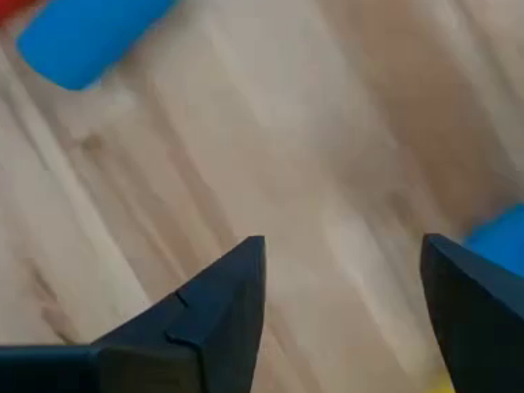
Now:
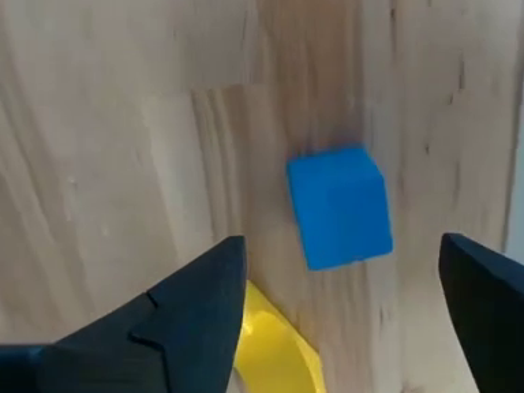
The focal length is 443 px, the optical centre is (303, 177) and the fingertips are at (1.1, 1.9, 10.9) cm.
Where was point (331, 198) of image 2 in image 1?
[513, 257]
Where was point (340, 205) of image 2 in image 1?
out of view
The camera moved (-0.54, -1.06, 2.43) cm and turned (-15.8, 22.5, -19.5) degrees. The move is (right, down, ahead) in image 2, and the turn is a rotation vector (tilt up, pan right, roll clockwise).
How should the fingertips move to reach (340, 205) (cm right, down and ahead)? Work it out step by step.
Match in image 1: out of view, so can't triangulate
Depth ≈ 14.1 cm
Right of the camera = (x - centre x) · depth / focal length = (340 - 303) · 14.1 / 443 = 1.2 cm
Down from the camera = (y - centre y) · depth / focal length = (205 - 177) · 14.1 / 443 = 0.9 cm
From the fingertips = (right, down, depth) - fingertips = (1.2, 0.9, 14.1) - (1.1, 1.9, 10.9) = (0.1, -1.0, 3.2) cm
Between the fingers? no
